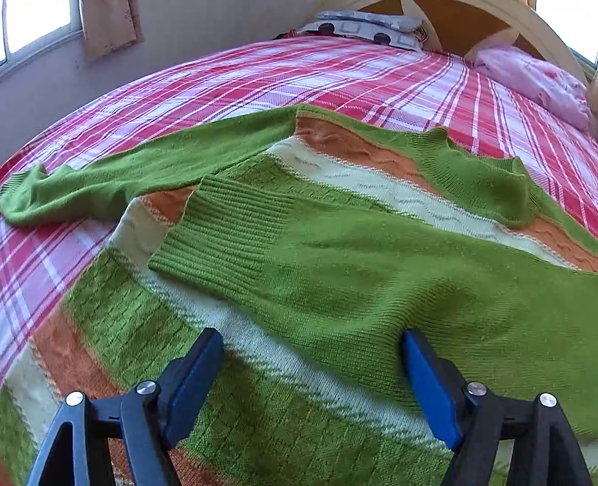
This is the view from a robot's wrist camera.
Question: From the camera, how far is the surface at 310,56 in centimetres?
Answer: 59.1

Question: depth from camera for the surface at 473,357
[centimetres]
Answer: 9.6

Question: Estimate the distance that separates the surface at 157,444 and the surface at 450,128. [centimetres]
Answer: 36.1

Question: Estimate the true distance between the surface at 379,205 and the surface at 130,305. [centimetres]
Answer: 15.9

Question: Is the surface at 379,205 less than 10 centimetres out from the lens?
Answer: no

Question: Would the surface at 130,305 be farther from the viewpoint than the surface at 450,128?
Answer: no

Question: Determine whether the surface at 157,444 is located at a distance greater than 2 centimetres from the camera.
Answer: yes

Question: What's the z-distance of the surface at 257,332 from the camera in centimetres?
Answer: 11.2

